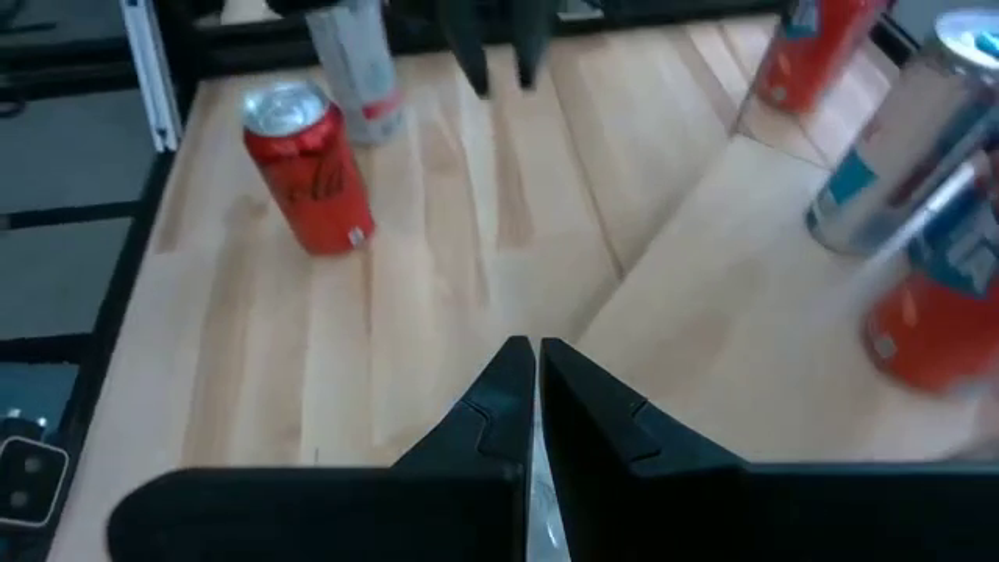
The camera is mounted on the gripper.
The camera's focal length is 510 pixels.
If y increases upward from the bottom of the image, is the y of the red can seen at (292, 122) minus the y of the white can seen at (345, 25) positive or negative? negative
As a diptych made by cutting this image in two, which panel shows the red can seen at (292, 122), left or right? left
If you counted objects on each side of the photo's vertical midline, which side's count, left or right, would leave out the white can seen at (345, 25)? right
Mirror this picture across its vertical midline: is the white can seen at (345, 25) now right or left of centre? right
